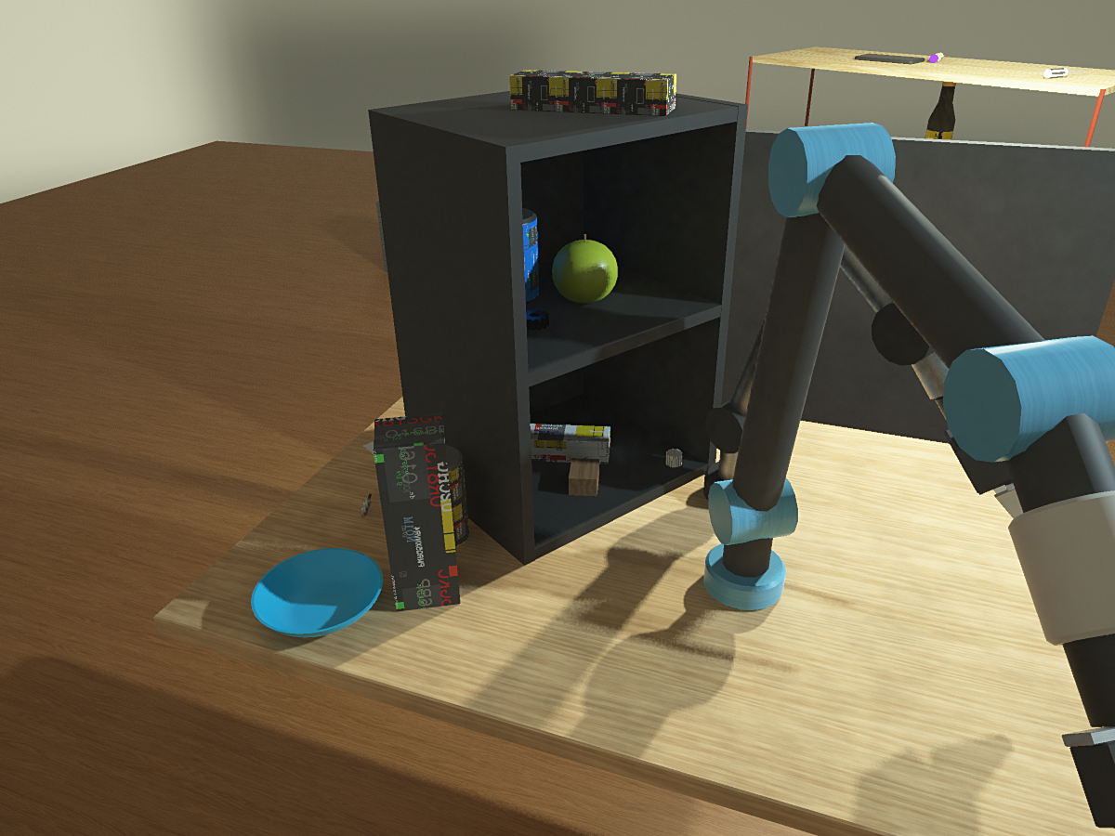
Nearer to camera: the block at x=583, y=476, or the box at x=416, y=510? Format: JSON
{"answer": "box"}

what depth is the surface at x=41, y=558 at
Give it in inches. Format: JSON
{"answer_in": 83.9}

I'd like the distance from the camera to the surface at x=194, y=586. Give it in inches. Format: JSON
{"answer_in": 39.4}

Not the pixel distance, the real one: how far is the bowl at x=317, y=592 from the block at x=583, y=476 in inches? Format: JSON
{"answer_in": 14.3}

